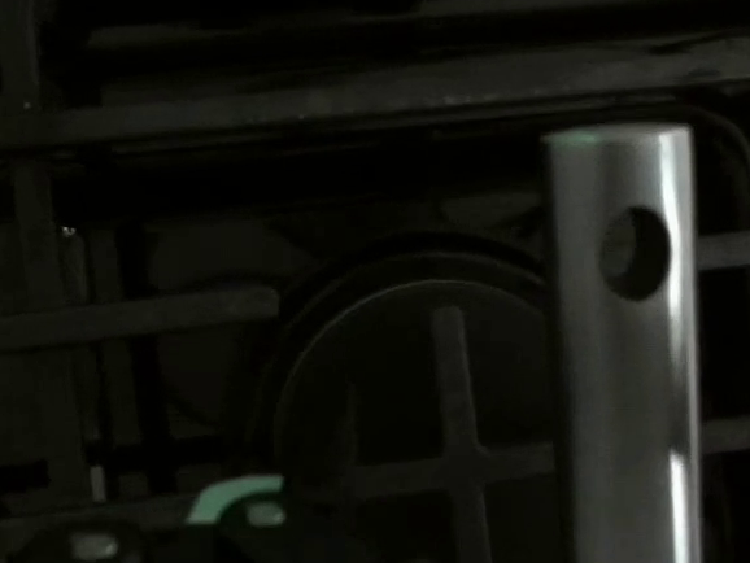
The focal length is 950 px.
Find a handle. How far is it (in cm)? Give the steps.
Pixel: (631, 402)
Edge pixels: (563, 383), (698, 374)
Apparent span = √((698 - 563)² + (383 - 374)²) = 135 px
Real span ≈ 2.2 cm
Depth = focal length · real span / apparent span = 950 · 2.2 / 135 = 15.5 cm
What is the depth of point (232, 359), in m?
0.302
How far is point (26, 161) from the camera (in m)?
0.246
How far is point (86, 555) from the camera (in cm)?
10.4
